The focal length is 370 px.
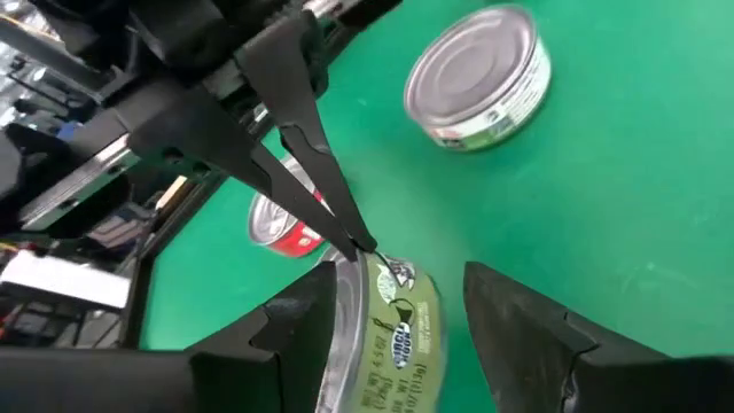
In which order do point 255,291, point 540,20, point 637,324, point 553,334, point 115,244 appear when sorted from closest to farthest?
point 553,334 → point 637,324 → point 540,20 → point 255,291 → point 115,244

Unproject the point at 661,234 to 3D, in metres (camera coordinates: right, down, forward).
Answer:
(0.114, 0.010, 0.144)

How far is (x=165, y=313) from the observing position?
42.7 cm

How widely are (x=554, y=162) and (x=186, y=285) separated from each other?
40.0 centimetres

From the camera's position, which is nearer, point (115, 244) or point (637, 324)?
point (637, 324)

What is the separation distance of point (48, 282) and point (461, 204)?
1.895 m

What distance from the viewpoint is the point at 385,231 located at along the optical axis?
24.8 cm

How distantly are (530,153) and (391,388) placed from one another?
0.148 meters

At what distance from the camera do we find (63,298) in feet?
5.074

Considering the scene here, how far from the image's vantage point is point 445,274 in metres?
0.202

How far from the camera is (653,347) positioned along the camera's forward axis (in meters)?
0.131

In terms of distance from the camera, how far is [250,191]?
0.418 m

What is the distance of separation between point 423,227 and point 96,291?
1.859m

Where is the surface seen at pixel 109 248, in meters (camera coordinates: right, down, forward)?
(-2.191, 0.321, 3.093)

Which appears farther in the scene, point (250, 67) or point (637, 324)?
point (637, 324)

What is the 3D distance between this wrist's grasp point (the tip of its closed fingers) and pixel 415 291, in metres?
0.016

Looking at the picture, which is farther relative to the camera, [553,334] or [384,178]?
[384,178]

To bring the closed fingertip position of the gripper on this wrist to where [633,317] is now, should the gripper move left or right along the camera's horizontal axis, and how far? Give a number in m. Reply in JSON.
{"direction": "right", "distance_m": 0.089}

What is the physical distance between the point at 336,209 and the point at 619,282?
4.58 inches

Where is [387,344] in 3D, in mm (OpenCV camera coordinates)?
(5, 39, 109)

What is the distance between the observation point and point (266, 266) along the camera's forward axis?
12.88 inches

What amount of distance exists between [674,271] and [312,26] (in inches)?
6.11

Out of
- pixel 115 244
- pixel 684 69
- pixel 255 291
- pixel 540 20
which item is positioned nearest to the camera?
pixel 684 69

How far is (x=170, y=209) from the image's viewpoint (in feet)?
1.787

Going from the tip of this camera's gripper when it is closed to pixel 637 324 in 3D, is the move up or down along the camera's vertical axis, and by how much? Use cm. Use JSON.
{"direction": "down", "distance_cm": 2.3}

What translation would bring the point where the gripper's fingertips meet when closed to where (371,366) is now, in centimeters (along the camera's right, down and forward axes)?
(-1.0, 2.5, -0.4)

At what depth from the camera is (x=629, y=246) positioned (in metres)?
0.150
